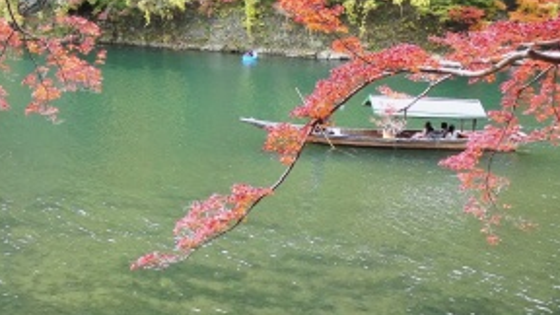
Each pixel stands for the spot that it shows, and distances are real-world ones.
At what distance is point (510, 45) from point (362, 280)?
3.07 meters

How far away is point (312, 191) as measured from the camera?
11362 mm

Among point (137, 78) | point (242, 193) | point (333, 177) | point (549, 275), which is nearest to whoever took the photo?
point (242, 193)

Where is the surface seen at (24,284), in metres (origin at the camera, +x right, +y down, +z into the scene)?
(-2.68, 1.34, 7.22)

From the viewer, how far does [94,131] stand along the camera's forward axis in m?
14.3

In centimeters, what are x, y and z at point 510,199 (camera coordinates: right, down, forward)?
(342, 62, 1142)

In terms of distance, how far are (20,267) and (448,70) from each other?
5275mm

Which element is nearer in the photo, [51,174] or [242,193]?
[242,193]

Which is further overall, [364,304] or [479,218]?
[479,218]

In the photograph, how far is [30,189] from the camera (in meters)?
10.4

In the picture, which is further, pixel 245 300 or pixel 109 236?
pixel 109 236

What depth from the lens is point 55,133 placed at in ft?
45.3

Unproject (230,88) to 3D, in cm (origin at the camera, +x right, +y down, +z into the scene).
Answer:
(-140, -189, 1942)

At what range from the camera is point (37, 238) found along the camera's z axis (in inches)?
335

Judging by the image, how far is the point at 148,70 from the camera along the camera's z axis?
21511mm

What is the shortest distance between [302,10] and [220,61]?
19.3 m

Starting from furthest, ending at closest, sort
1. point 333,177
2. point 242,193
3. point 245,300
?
point 333,177
point 245,300
point 242,193

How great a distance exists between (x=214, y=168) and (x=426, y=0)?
1411 cm

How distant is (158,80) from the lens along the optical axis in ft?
65.9

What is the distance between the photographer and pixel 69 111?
1581 cm

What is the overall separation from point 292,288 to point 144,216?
276 cm

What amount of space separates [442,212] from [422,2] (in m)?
14.7

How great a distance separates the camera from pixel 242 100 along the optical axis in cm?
1800
